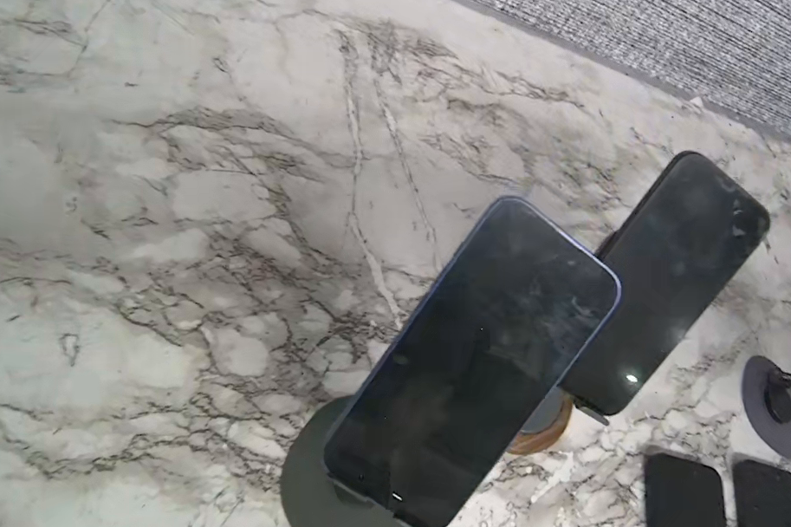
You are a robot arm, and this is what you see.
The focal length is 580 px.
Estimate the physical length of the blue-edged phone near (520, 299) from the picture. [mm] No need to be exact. 141
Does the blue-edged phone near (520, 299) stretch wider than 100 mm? No.
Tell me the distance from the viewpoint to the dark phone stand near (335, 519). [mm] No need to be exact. 309
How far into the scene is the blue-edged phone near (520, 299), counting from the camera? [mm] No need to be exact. 248
